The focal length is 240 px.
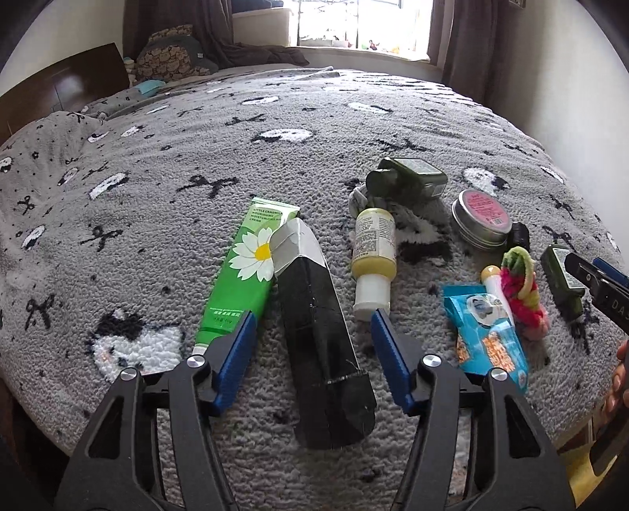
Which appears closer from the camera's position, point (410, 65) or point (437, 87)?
point (437, 87)

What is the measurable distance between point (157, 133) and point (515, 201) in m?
0.674

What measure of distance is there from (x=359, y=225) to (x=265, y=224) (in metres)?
0.076

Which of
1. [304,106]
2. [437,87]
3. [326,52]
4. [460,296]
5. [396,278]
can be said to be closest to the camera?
[460,296]

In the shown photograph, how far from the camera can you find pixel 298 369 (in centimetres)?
10.7

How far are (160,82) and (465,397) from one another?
1.516 m

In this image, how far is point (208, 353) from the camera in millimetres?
81

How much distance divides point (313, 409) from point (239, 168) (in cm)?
27.5

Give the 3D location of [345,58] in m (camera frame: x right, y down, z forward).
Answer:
(0.190, -1.228, 1.160)

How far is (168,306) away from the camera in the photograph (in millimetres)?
151

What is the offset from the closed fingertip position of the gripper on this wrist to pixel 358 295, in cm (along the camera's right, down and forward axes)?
(2.7, -0.9, 1.6)

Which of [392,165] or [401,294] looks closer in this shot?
[401,294]

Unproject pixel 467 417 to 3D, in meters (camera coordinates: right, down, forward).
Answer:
(0.092, 0.100, 0.100)

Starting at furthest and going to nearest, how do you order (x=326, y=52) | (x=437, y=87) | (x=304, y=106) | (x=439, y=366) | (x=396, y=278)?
(x=326, y=52), (x=437, y=87), (x=304, y=106), (x=396, y=278), (x=439, y=366)

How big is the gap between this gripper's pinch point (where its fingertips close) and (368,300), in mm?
35

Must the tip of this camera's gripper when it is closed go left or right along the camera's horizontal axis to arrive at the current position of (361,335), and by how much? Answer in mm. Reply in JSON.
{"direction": "right", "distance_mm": 29}

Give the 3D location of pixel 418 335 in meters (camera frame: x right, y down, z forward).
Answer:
(0.068, 0.054, 0.142)

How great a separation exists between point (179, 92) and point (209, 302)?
0.962 meters

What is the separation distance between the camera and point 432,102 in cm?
54.0

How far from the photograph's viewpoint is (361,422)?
88 mm

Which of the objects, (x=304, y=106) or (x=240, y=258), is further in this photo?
(x=304, y=106)

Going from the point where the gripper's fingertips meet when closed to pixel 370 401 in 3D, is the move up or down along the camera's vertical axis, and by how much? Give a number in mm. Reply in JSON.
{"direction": "down", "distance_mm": 35}

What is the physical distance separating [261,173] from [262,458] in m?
0.272

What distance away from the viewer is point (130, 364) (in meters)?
0.118

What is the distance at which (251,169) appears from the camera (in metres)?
0.277

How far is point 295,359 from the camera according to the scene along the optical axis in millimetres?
111

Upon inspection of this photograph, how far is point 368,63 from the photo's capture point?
1.169m
